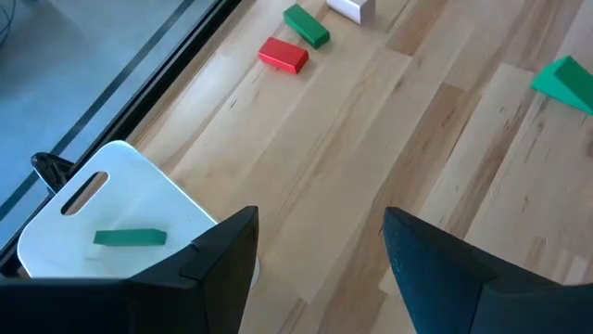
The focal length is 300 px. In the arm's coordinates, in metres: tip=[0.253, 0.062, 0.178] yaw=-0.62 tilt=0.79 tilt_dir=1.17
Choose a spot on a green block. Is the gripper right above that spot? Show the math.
Green block: pixel (299, 19)
Spot straight below the gripper: (353, 271)
Error right in the image ≈ -0.047 m
Error up in the image ≈ 0.318 m
Image right, in the arm's axes = (cos(yaw), sin(yaw)) = (cos(-0.62), sin(-0.62)) = (0.814, -0.581)
Image up, in the arm's axes = (-sin(yaw), cos(yaw)) = (0.581, 0.814)
Move = error right · image right + error up · image up = -0.047 · (0.814, -0.581) + 0.318 · (0.581, 0.814) = (0.146, 0.286) m
New position = tip + move = (0.253, 0.062) + (0.146, 0.286) = (0.399, 0.348) m
Length of the move = √(0.146² + 0.286²) = 0.321 m
Lined up (within 0.02 m)? 0.321 ≥ 0.02, so no
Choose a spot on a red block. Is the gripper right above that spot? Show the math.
Red block: pixel (283, 55)
Spot straight below the gripper: (353, 271)
Error right in the image ≈ -0.069 m
Error up in the image ≈ 0.263 m
Image right, in the arm's axes = (cos(yaw), sin(yaw)) = (cos(-0.62), sin(-0.62)) = (0.814, -0.581)
Image up, in the arm's axes = (-sin(yaw), cos(yaw)) = (0.581, 0.814)
Move = error right · image right + error up · image up = -0.069 · (0.814, -0.581) + 0.263 · (0.581, 0.814) = (0.097, 0.254) m
New position = tip + move = (0.253, 0.062) + (0.097, 0.254) = (0.350, 0.316) m
Length of the move = √(0.097² + 0.254²) = 0.272 m
Lined up (within 0.02 m)? 0.272 ≥ 0.02, so no
